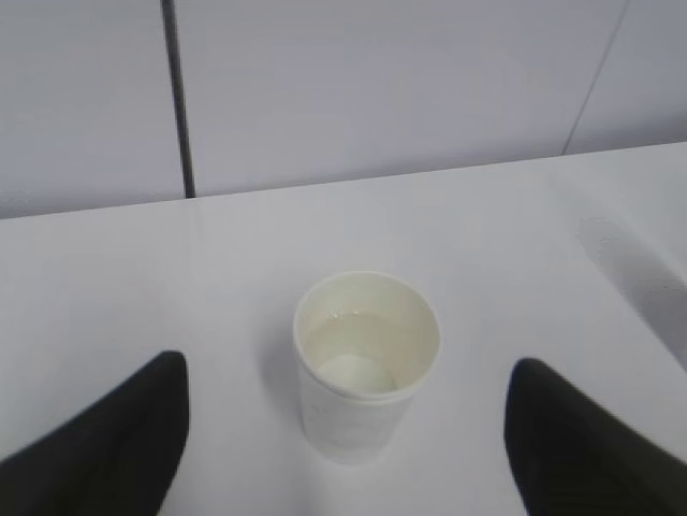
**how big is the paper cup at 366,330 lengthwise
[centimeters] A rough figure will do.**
10 cm

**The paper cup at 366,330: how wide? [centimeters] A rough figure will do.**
7 cm

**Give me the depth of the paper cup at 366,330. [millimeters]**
307 mm

